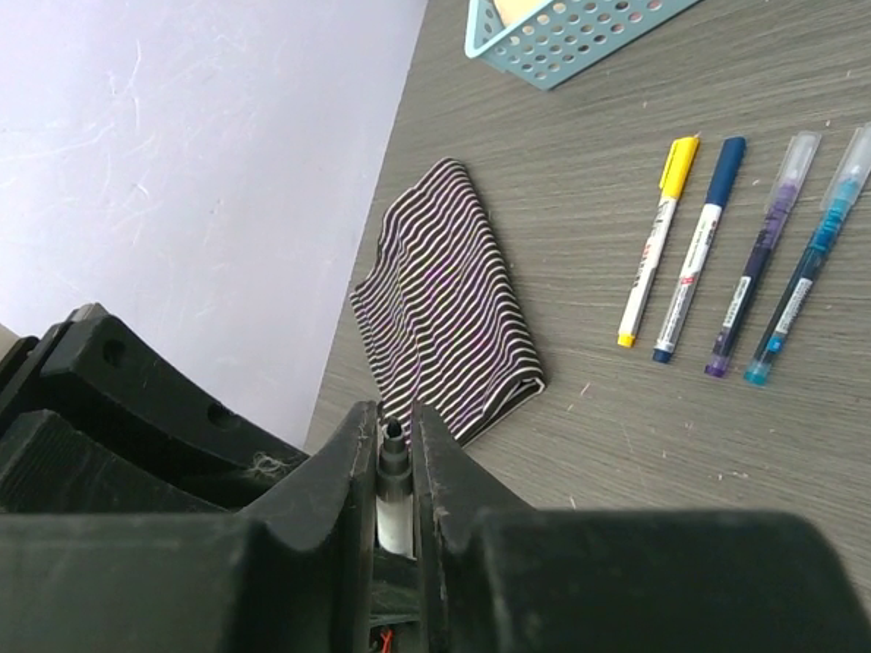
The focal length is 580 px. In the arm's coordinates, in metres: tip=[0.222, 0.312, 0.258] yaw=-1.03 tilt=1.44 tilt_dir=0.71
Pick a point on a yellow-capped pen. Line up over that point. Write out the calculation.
Yellow-capped pen: at (685, 147)
Where the gripper would land: (800, 516)
Gap right in the image ≈ 0.009 m (measured in the arm's xy plane; from this camera angle, the point appears left of the landing spot)
Gap up in the image ≈ 0.227 m
Image right, in the arm's axes = (cos(yaw), sin(yaw)) = (cos(-1.03), sin(-1.03)) = (0.515, -0.857)
Image up, in the arm's axes = (-sin(yaw), cos(yaw)) = (0.857, 0.515)
Move = gap right × image right + gap up × image up = 0.009 × (0.515, -0.857) + 0.227 × (0.857, 0.515) = (0.199, 0.109) m
New position = tip + move = (0.222, 0.312) + (0.199, 0.109) = (0.421, 0.421) m
Distance to move = √(0.199² + 0.109²) = 0.227 m
Already lined up (within 0.02 m)? 0.227 ≥ 0.02, so no
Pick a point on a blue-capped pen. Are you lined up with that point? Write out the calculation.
Blue-capped pen: at (734, 147)
Where the gripper would land: (800, 516)
Gap right in the image ≈ 0.034 m (measured in the arm's xy plane; from this camera angle, the point appears left of the landing spot)
Gap up in the image ≈ 0.207 m
Image right, in the arm's axes = (cos(yaw), sin(yaw)) = (cos(-1.03), sin(-1.03)) = (0.515, -0.857)
Image up, in the arm's axes = (-sin(yaw), cos(yaw)) = (0.857, 0.515)
Move = gap right × image right + gap up × image up = 0.034 × (0.515, -0.857) + 0.207 × (0.857, 0.515) = (0.195, 0.077) m
New position = tip + move = (0.222, 0.312) + (0.195, 0.077) = (0.417, 0.389) m
Distance to move = √(0.195² + 0.077²) = 0.210 m
Lined up (within 0.02 m)? 0.210 ≥ 0.02, so no
